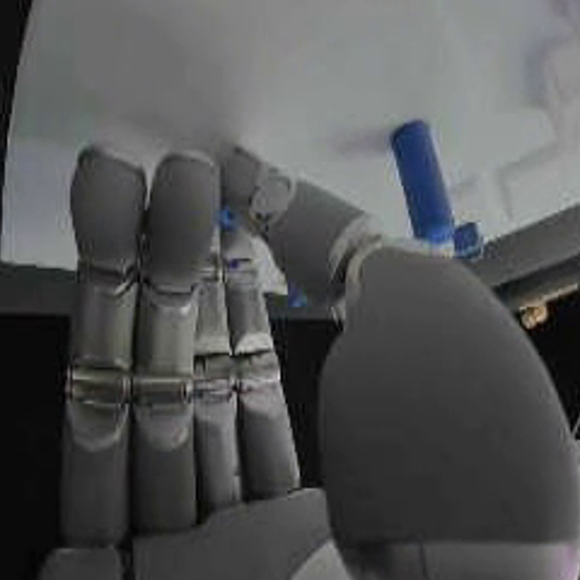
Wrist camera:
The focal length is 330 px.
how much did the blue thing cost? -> i can't tell what it cost from a photo.
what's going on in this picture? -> a grey robot hand with jointed fingers is held over a pale surface, with a blue cylindrical object off to the right.
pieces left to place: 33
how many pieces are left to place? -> there are 33 pieces left to place.
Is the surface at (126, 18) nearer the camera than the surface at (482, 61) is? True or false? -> True
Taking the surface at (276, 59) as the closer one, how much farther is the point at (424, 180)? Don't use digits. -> Two centimetres
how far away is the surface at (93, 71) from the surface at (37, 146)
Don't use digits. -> Four centimetres
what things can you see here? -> grey robot hand, blue cylinder, pale surface
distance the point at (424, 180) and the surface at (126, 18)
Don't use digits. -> Ten centimetres
